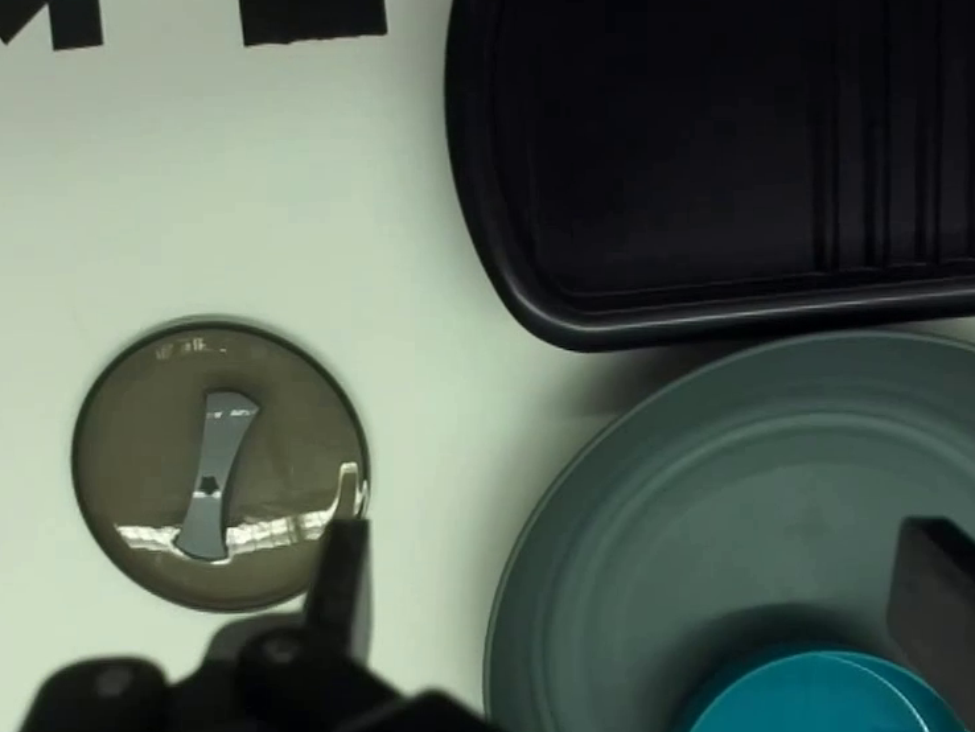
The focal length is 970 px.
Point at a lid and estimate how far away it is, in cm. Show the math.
Position in the image: (216, 441)
Opposite edges: (132, 577), (299, 352)
Apparent size = sqrt((299 - 132)**2 + (577 - 352)**2) = 280 px
Physical size ~ 11.1 cm
Distance = focal length * physical size / apparent size = 970 * 11.1 / 280 = 38.5 cm
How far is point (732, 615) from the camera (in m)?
0.373
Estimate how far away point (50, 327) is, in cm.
35.8
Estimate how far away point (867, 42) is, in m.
0.326
